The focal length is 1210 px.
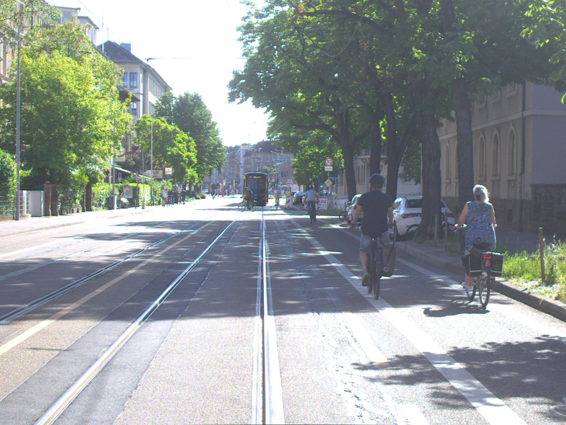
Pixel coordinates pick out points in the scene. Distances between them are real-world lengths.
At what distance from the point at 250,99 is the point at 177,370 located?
57.4 metres

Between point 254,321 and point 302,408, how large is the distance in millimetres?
5758

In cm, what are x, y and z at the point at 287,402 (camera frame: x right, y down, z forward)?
(4, 140, 902)

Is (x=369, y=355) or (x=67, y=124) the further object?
(x=67, y=124)

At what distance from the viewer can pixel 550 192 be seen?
40200mm

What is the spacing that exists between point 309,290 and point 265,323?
459 cm

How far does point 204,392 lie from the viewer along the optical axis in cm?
924

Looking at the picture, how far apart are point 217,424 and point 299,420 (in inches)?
24.5

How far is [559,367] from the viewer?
438 inches

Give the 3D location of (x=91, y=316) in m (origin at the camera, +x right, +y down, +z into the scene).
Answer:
(-2.29, 1.23, 14.49)

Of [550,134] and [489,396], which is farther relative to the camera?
[550,134]

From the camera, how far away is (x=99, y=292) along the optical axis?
58.8ft

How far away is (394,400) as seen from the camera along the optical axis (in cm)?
908

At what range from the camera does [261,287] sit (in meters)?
19.3

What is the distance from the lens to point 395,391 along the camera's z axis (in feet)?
30.9

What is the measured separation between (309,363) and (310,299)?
21.6 feet

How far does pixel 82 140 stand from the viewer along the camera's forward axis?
65.5 m

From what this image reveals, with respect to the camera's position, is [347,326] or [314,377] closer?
[314,377]

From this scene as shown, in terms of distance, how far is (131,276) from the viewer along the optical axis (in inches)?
834

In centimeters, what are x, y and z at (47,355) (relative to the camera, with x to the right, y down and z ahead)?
(-215, 129, 1110)

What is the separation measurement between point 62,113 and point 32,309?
5121 centimetres

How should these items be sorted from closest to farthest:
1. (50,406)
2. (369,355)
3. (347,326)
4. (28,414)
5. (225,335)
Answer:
(28,414) < (50,406) < (369,355) < (225,335) < (347,326)

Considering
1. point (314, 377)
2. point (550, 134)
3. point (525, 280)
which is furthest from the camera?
point (550, 134)
